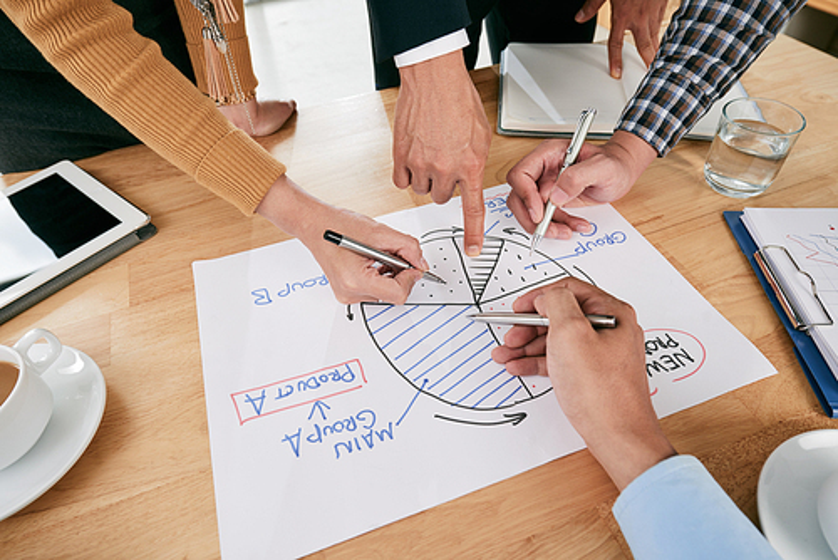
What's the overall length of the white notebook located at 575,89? 11.5 inches.
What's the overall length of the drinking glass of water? 4.2 inches.
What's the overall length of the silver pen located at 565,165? 5.5 inches.
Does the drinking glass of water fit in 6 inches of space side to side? Yes.
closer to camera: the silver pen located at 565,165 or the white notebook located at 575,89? The silver pen.
